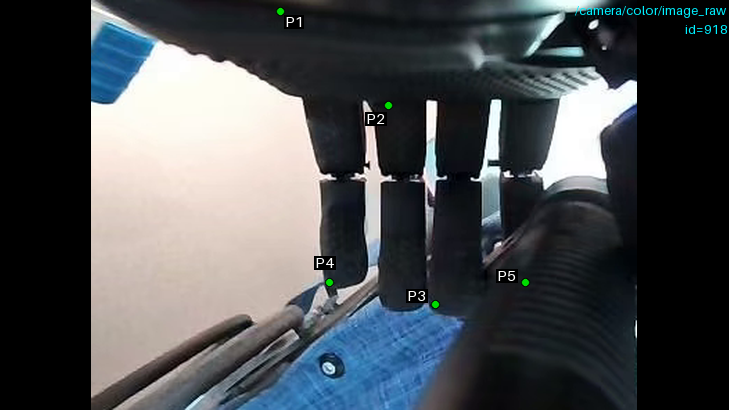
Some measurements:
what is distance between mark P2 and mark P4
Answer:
about 5.7cm
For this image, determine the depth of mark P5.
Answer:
about 5.8cm
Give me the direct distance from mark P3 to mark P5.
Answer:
about 6.3cm
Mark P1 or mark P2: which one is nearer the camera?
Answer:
mark P1
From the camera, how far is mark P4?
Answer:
about 13.6cm
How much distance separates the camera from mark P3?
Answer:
about 11.8cm
